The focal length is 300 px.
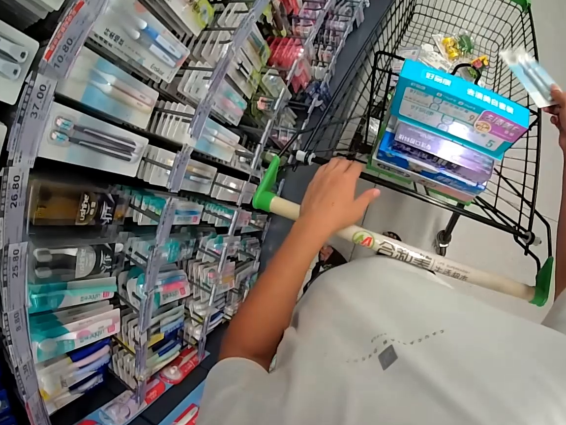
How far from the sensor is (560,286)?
281 mm

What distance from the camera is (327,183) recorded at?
0.43 meters

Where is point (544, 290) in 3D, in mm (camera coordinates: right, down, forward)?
(424, 139, 351)

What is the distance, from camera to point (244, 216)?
37.68 inches

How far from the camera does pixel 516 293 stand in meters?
0.36

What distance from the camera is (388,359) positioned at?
8.88 inches

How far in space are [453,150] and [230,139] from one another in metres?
0.48

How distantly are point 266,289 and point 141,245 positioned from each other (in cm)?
31.3

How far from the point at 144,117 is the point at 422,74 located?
453 mm

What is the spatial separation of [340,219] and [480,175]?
0.29m

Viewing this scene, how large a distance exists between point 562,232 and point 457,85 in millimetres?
280

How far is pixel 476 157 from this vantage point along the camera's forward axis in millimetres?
447

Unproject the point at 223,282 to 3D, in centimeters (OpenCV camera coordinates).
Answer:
(-19.2, 21.6, 91.8)

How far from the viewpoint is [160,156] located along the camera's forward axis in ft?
1.75

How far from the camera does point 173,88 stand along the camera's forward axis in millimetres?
575

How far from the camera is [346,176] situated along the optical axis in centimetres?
43.1

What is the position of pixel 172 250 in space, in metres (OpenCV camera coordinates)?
(-0.249, 0.082, 0.638)
